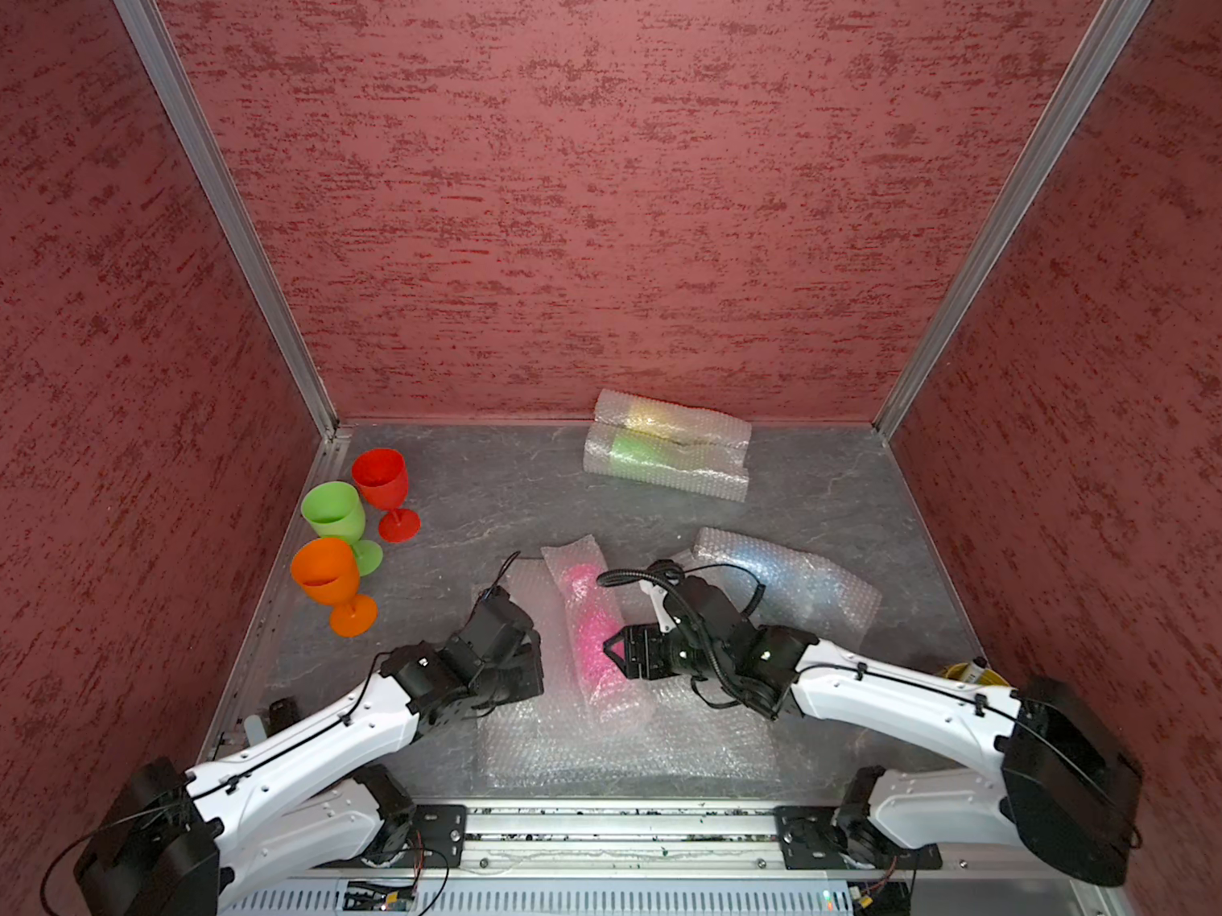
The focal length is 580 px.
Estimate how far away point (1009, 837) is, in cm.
49.7
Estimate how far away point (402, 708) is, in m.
0.543
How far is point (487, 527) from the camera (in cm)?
107.2
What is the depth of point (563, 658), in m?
0.881
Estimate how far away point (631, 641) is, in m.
0.733
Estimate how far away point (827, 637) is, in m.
0.925
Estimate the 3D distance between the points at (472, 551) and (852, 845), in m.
0.688
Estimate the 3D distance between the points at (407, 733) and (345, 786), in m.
0.161
